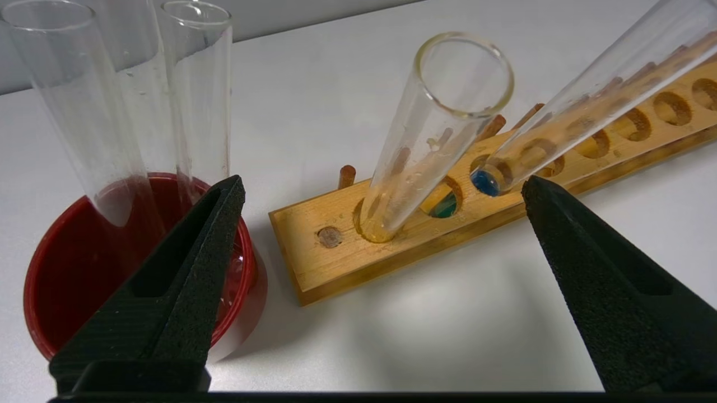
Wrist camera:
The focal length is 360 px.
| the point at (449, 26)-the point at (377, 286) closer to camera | the point at (377, 286) |
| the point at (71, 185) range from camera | 24.2 centimetres |
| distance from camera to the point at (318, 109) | 27.7 centimetres |
